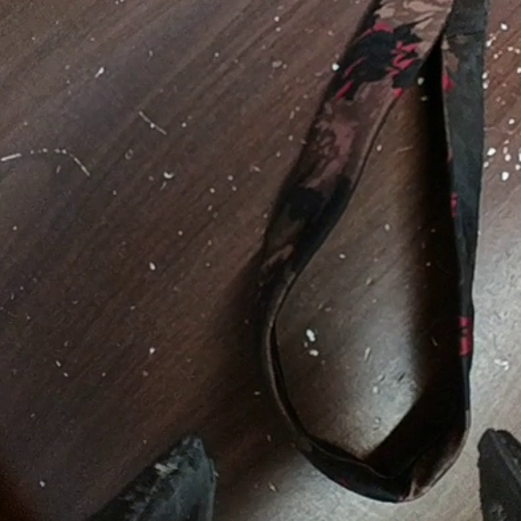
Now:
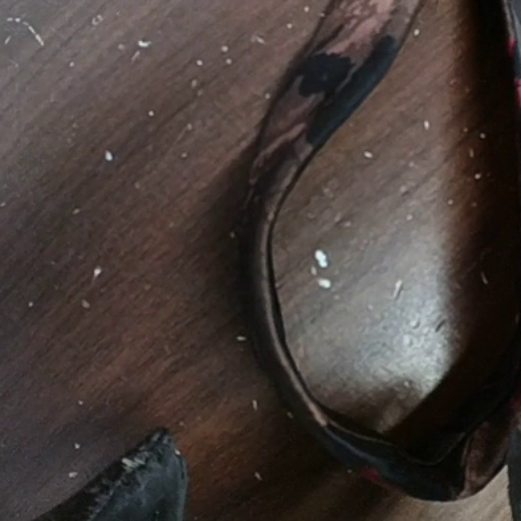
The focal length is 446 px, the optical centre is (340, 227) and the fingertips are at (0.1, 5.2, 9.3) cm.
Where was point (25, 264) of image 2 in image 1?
[97, 346]
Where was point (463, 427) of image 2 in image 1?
[415, 452]
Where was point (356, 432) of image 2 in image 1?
[337, 456]
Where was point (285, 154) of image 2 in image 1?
[278, 274]
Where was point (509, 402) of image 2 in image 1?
[447, 434]
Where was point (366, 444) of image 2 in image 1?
[342, 464]
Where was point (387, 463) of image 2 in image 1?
[356, 477]
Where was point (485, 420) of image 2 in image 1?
[430, 447]
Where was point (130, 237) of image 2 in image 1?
[174, 326]
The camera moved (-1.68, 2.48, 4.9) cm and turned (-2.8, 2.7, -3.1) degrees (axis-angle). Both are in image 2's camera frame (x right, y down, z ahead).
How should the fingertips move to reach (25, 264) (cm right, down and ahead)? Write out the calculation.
Same point in image 1: (97, 346)
Lens distortion: too large to triangulate
Estimated depth ≈ 11.1 cm
Right of the camera ≈ -9.4 cm
Down from the camera ≈ 1.1 cm
From the fingertips = (right, down, depth) - fingertips = (-9.4, 1.1, 11.1) - (0.1, 5.2, 9.3) = (-9.5, -4.1, 1.8) cm
Would closing now pinch that exact spot? no
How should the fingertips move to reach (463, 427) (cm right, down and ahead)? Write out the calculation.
Same point in image 1: (415, 452)
Lens distortion: significant, but it mostly cancels in the depth
Corrected for the turn = (415, 452) rotated by (2.8, -2.7, 3.1) degrees = (381, 427)
Parallax in x = 381 - 463 = -82 px
Pixels from centre = 381 - 340 = 41 px
Depth = (focal length × move right - pixels from centre × move ahead) / parallax = (446 × (-1.68) - 41 × 4.9) / (-82) = (-749.28 - 200.9) / (-82) = -950.18 / (-82) = 11.6 cm
Right of the camera ≈ 3.5 cm
Down from the camera ≈ 5.7 cm
From the fingertips = (right, down, depth) - fingertips = (3.5, 5.7, 11.6) - (0.1, 5.2, 9.3) = (3.4, 0.5, 2.3) cm
Would closing now pinch that exact spot? no
